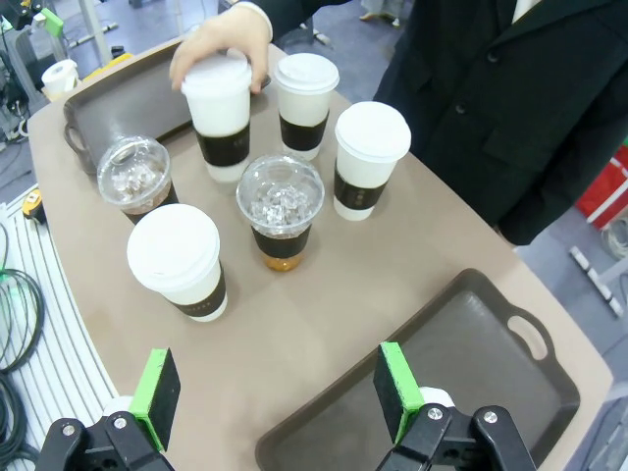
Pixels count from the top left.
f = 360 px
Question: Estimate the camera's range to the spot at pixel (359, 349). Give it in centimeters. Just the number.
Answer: 43.9

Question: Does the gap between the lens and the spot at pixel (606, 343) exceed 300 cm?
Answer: Nope

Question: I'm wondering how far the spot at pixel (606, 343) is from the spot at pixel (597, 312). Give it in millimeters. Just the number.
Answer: 194

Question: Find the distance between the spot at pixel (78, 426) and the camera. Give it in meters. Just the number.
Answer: 0.079

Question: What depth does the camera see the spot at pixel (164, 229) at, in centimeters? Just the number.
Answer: 31.4

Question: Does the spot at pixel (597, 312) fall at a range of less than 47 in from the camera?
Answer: Nope

